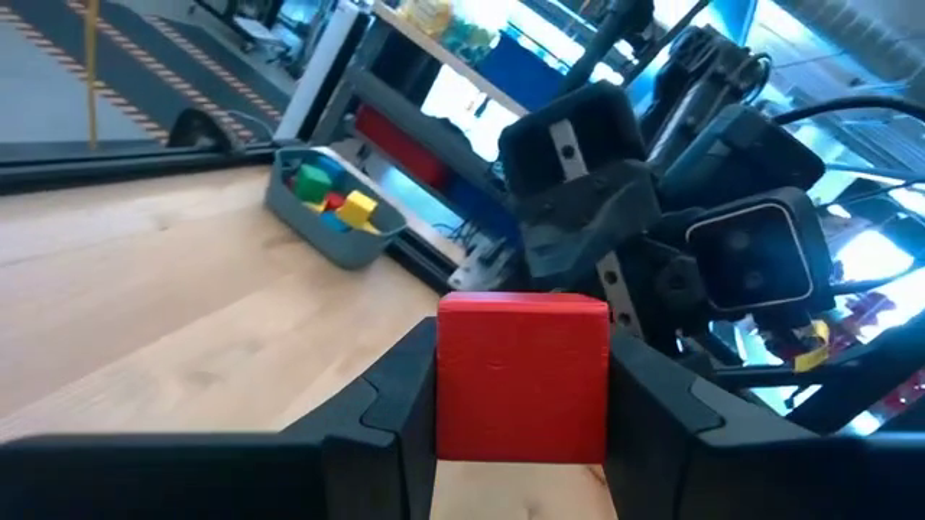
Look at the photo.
If a banner gradually covered the image from the bottom up, which of the yellow cube at (357,208) or the red block at (522,341) would be hidden first? -> The red block.
If a strip of tape covers one side edge of the picture far enough to hide the green block at (312,179) but not the red block at (522,341), which edge is it on: right or left? -> Left.
Would it be wrong to deny that the red block at (522,341) is to the right of the green block at (312,179), from the camera's perspective? -> Yes.
If the green block at (312,179) and the red block at (522,341) were towed in a line straight toward the camera, would the green block at (312,179) be in front? -> No.
